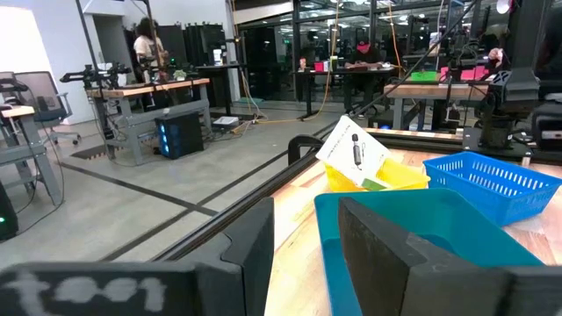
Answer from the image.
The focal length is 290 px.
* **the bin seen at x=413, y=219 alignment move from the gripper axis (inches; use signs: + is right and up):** (6.6, -6.0)
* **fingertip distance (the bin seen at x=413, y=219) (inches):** 13.0
